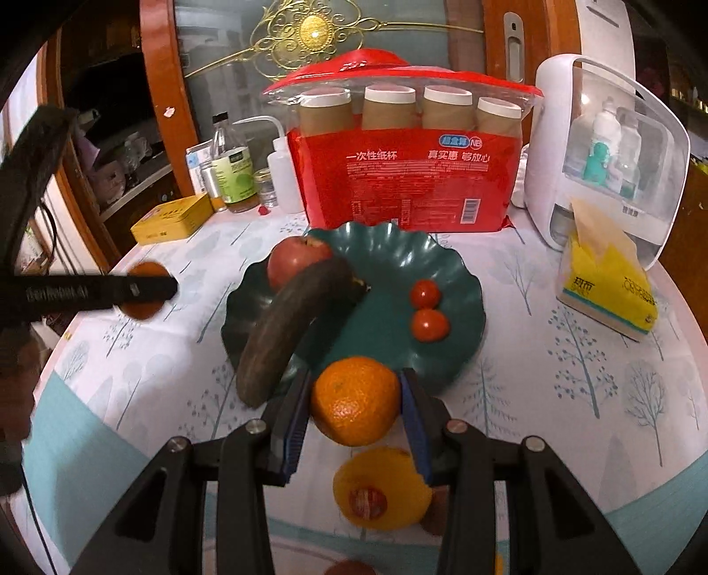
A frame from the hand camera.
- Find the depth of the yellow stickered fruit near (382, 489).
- The yellow stickered fruit near (382, 489) appears at a camera distance of 10.9 cm.
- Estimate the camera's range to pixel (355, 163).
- The estimated depth of pixel (355, 163) from the camera is 26.9 cm.
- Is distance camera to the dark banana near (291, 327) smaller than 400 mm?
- Yes
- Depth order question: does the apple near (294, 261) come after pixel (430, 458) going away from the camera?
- Yes
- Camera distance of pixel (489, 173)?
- The camera is separated from pixel (489, 173) by 26.7 cm.
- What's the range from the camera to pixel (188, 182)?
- In this image, the depth of pixel (188, 182) is roughly 53.9 cm.
